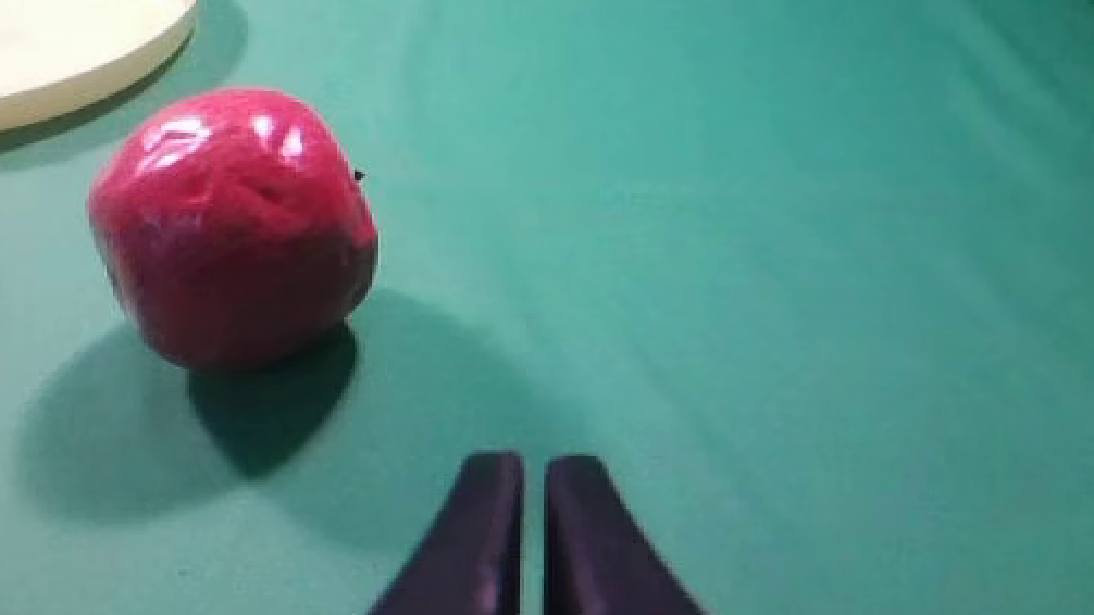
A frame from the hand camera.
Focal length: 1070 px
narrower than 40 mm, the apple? No.
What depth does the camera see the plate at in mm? 507 mm.
